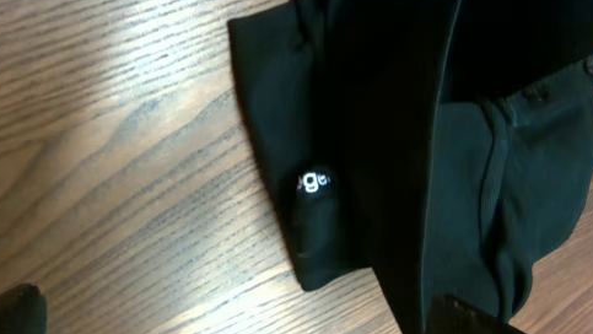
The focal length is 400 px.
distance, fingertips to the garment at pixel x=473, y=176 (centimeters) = 22.2
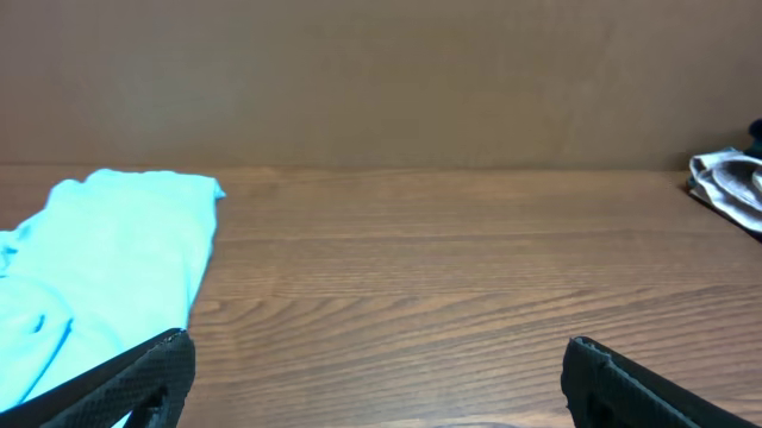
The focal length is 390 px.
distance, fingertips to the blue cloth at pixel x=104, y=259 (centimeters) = 38.3
